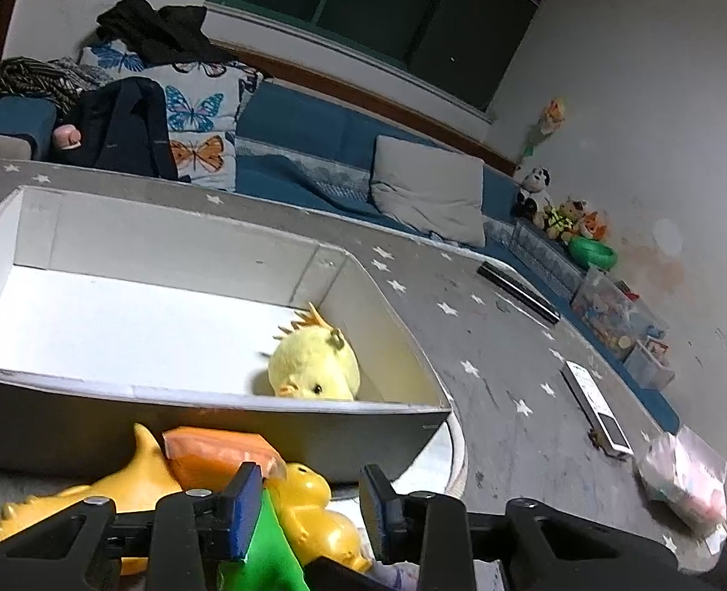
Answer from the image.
Query: Give the depth of the surface at (479, 412) relative to the camera. Answer in a sentence.
Result: The image puts the surface at (479, 412) at a depth of 16.4 inches.
Query: I'd like to know which is nearer the camera: the surface at (571, 478) or the surface at (654, 258). Answer in a sentence.
Result: In this photo, of the surface at (571, 478) and the surface at (654, 258), the one closer to the camera is the surface at (571, 478).
Query: what is distance of the surface at (540, 16) to the camera
Answer in a sentence.
Result: From the viewpoint of this photo, the surface at (540, 16) is 108.3 inches away.
Query: Is the surface at (137, 80) or the surface at (443, 143) the nearer one? Answer in a sentence.
Result: Comparing the surface at (137, 80) with the surface at (443, 143), the nearer to the camera is the surface at (137, 80).
